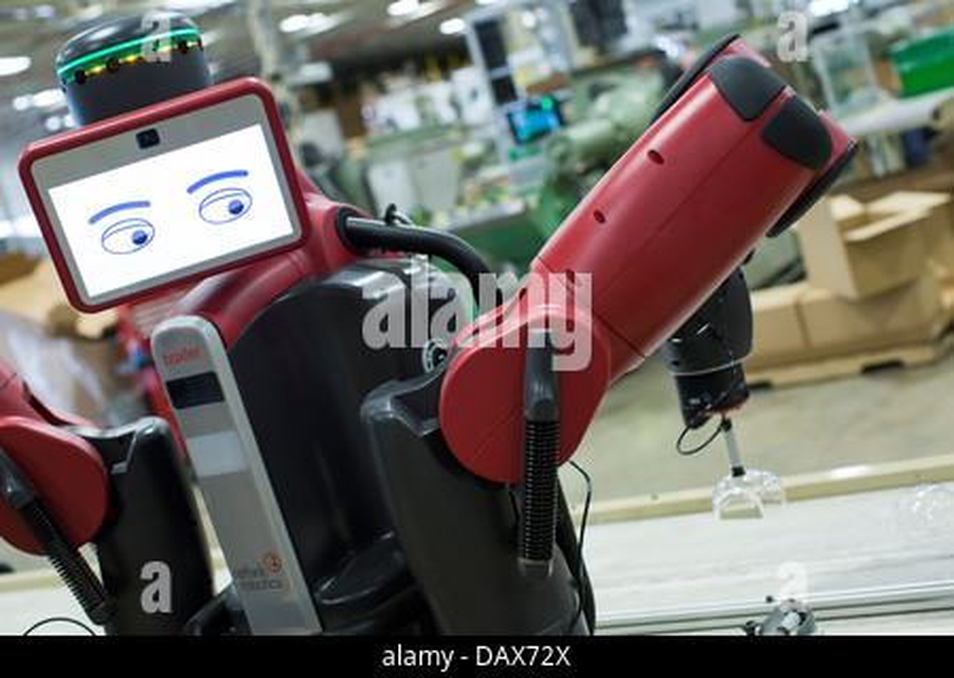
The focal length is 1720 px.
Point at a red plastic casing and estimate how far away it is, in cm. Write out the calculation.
Location: (628, 270)
Endpoints: (454, 452), (793, 92)
Apparent size = √((793 - 454)² + (452 - 92)²) = 494 px
Physical size ≈ 43.8 cm
Depth = focal length × physical size / apparent size = 1720 × 43.8 / 494 = 152.5 cm
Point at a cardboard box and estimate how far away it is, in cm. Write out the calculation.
Location: (874, 316)
Endpoints: (804, 327), (944, 308)
Apparent size = √((944 - 804)² + (327 - 308)²) = 141 px
Physical size ≈ 36.6 cm
Depth = focal length × physical size / apparent size = 1720 × 36.6 / 141 = 446.5 cm
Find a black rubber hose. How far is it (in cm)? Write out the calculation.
Location: (539, 458)
Endpoints: (537, 577), (543, 331)
Apparent size = √((543 - 537)² + (577 - 331)²) = 246 px
Physical size ≈ 21.4 cm
Depth = focal length × physical size / apparent size = 1720 × 21.4 / 246 = 149.6 cm
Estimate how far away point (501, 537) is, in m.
1.571
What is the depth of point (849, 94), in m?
6.325
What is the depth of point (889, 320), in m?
4.411
